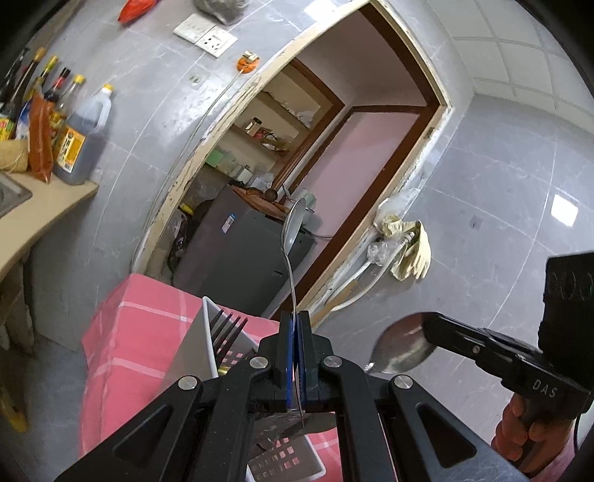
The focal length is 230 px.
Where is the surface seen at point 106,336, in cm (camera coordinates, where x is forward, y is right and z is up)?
(21.1, -24.5, -10.3)

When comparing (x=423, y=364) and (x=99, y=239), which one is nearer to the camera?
(x=99, y=239)

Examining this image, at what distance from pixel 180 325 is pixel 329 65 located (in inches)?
88.40

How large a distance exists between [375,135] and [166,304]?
1.61 meters

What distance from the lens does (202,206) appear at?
1533 mm

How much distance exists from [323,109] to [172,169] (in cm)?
186.6

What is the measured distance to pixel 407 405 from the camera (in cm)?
5.2

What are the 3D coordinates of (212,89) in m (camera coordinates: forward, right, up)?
(0.452, -0.212, 0.442)

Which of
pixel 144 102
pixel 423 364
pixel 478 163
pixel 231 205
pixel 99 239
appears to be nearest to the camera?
pixel 144 102

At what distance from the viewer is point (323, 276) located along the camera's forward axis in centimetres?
100.6

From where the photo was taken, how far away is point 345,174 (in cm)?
144.8

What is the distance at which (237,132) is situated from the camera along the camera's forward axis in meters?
1.71

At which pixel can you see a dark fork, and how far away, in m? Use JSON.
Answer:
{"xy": [227, 330], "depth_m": 0.147}

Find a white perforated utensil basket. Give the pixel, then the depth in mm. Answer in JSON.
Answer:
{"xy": [208, 352], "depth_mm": 96}

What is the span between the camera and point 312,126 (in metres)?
1.83

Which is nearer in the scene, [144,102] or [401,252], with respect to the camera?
[144,102]

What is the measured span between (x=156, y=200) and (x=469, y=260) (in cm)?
106.3

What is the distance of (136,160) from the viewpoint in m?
0.46

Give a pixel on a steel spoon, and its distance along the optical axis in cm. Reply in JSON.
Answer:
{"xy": [293, 226], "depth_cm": 13.1}

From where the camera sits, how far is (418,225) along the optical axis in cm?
79.2
